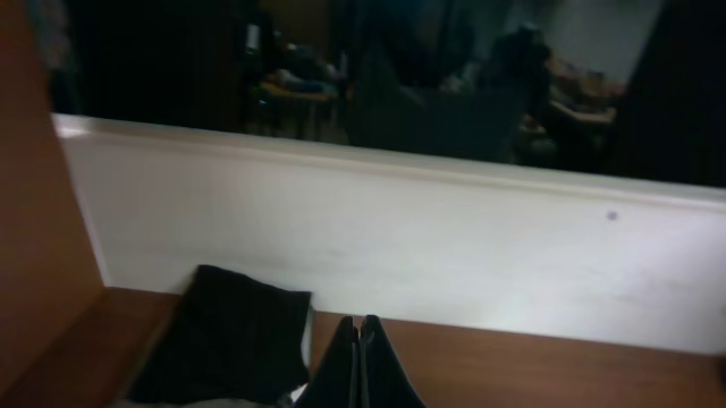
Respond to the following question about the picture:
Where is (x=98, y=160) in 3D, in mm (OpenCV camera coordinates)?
(-503, -84, 689)

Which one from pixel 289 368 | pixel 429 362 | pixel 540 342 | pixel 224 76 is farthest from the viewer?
pixel 540 342

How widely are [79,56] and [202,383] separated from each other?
62.7 centimetres

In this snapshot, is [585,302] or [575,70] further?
[585,302]

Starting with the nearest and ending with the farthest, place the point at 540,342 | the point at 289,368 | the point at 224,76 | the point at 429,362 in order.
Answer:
1. the point at 289,368
2. the point at 224,76
3. the point at 429,362
4. the point at 540,342

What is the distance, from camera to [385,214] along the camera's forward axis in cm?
72.0

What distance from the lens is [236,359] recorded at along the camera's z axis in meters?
0.625

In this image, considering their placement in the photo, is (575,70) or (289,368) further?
(575,70)

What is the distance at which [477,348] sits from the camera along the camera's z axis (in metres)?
0.804

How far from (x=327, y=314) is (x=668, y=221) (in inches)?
28.33

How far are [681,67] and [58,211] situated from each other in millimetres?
1184

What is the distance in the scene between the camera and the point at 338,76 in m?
0.707

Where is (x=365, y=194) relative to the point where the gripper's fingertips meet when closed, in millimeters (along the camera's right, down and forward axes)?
(3, -54, 606)

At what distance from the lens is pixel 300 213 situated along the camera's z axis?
727mm

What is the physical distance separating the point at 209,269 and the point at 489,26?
0.739m

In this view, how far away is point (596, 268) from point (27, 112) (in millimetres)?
1085

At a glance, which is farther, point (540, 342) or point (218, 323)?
point (540, 342)

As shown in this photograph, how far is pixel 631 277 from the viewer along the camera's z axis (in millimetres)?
769

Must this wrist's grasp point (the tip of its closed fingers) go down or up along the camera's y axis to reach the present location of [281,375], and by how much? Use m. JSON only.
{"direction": "down", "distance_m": 0.258}

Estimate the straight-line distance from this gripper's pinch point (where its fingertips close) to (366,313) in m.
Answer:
0.782

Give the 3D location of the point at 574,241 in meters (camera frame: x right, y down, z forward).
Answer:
(0.421, 0.074, 0.734)

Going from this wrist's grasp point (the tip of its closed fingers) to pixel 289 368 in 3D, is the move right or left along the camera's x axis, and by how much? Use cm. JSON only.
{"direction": "left", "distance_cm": 13.0}

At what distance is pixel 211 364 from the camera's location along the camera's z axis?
60.5 centimetres

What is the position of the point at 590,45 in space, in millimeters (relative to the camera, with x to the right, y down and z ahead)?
(422, -297, 681)

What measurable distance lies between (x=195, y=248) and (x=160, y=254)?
0.083 metres

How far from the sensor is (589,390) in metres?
0.741

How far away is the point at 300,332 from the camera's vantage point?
71.7cm
